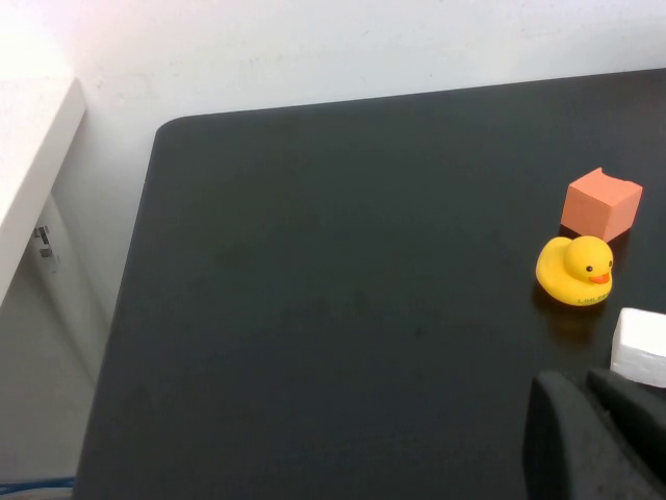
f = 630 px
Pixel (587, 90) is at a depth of 692 mm.
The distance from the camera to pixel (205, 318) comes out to 451 mm.
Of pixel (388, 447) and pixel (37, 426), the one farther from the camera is pixel (37, 426).
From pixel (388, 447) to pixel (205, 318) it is 165 mm.
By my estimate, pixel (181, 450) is 366 mm from the camera.
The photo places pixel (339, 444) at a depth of 363 mm.
